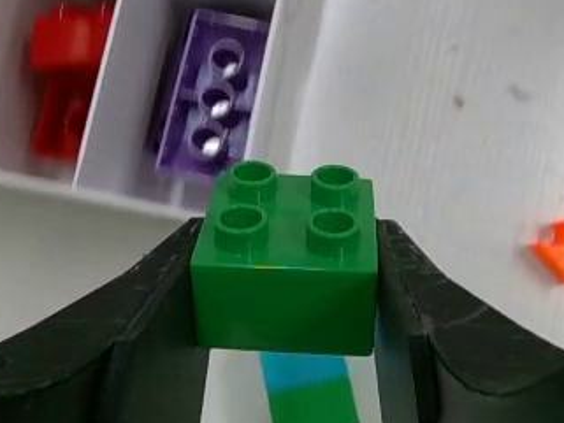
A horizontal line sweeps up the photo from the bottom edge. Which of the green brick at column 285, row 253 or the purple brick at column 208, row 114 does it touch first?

the green brick

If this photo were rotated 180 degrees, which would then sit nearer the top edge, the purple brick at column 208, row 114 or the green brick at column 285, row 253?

the green brick

